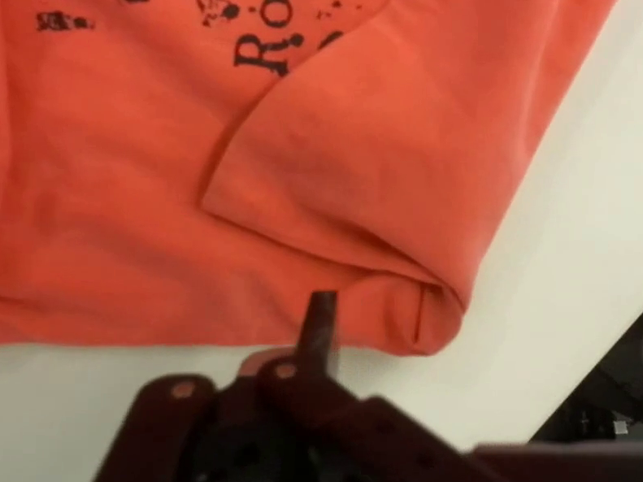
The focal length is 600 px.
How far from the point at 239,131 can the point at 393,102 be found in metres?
0.056

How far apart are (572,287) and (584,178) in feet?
0.161

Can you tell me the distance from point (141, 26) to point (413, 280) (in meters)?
0.136

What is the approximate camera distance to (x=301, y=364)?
0.397 ft

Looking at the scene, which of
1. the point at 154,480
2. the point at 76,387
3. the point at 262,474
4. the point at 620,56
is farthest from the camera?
the point at 76,387

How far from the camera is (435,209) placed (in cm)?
22.7

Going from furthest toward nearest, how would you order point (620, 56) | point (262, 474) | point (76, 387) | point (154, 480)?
point (76, 387), point (620, 56), point (262, 474), point (154, 480)

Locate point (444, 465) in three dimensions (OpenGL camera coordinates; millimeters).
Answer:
(17, -32, -83)

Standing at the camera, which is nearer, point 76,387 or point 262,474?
point 262,474

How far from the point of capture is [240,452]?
0.381ft

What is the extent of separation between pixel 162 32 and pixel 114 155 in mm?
46

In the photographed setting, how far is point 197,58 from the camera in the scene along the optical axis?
208 mm

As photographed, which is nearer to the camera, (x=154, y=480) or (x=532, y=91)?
(x=154, y=480)

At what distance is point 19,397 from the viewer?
246mm

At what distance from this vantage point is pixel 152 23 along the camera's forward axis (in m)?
0.203

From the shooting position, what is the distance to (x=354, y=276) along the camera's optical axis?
0.242 meters

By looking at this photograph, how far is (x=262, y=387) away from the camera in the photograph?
11.3 cm

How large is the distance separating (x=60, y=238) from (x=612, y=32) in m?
0.219

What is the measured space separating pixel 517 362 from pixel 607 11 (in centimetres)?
15.0

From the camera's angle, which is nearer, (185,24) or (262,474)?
(262,474)

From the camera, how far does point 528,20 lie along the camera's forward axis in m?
0.202

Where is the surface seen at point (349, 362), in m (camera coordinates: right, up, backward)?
(0.013, -0.052, -0.257)

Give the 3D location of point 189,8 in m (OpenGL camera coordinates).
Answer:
(-0.043, 0.077, -0.203)
